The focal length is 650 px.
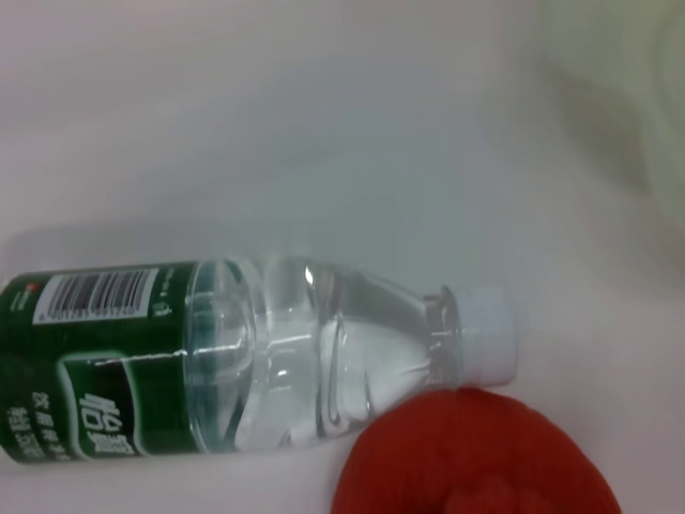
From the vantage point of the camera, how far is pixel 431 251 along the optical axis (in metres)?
0.25

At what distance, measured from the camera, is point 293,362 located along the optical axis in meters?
0.19

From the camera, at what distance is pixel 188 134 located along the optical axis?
10.34 inches

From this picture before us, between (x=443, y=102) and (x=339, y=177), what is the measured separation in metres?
0.05

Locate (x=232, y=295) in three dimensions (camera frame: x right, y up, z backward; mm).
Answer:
(-34, -11, -191)

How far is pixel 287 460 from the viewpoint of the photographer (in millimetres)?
225

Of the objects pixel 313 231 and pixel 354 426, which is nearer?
pixel 354 426

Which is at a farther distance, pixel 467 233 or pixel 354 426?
pixel 467 233

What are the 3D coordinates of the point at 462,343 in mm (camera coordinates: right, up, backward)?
(35, -26, -202)

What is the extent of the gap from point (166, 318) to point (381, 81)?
0.458 feet

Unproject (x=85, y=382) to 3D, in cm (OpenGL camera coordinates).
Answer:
(-7.3, -3.4, -18.1)

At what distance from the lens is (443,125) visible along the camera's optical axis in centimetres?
26.3

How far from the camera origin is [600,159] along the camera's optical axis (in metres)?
0.26

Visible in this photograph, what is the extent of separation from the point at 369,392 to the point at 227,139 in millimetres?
122

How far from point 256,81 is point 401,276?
102mm

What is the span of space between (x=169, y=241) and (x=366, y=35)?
118 mm

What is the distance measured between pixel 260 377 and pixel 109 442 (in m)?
0.05

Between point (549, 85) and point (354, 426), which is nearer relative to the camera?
point (354, 426)

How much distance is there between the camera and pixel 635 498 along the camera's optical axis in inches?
8.68

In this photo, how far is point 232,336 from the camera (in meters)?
0.19

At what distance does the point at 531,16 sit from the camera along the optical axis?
0.28 m
